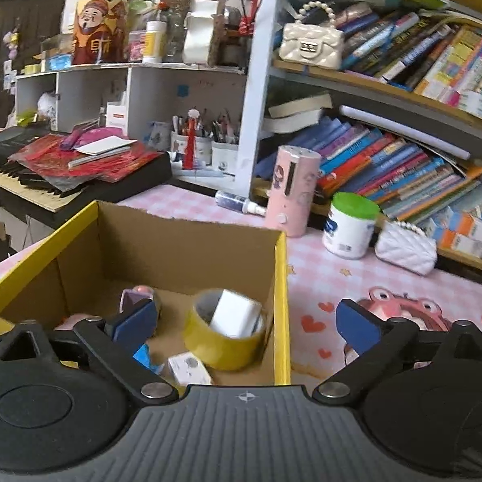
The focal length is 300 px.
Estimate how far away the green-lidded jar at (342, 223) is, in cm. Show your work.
Actual size ~ 9.0 cm
Edge pixels: (326, 217), (372, 234)
Apparent size = sqrt((372 - 326)**2 + (234 - 217)**2) = 49 px
Depth = focal length * actual size / apparent size = 300 * 9.0 / 49 = 55.1 cm
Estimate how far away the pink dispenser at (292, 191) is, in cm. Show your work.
Actual size ~ 8.3 cm
Edge pixels: (270, 187), (313, 196)
Apparent size = sqrt((313 - 270)**2 + (196 - 187)**2) = 44 px
Depth = focal length * actual size / apparent size = 300 * 8.3 / 44 = 56.6 cm
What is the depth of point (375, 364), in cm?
6.5
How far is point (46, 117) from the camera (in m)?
1.022
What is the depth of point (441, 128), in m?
0.561
